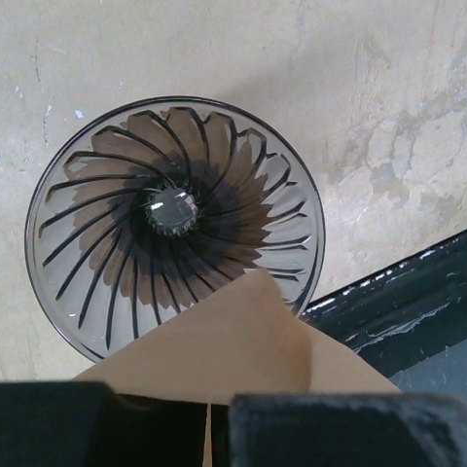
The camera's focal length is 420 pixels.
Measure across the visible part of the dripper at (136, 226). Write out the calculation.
True size ≈ 10.5 cm
Edge pixels: (27, 252), (313, 184)
Size in pixels = √((313 - 27)² + (252 - 184)²) = 294 px
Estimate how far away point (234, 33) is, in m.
0.32
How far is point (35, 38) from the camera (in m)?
0.30
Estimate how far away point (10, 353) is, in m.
0.35
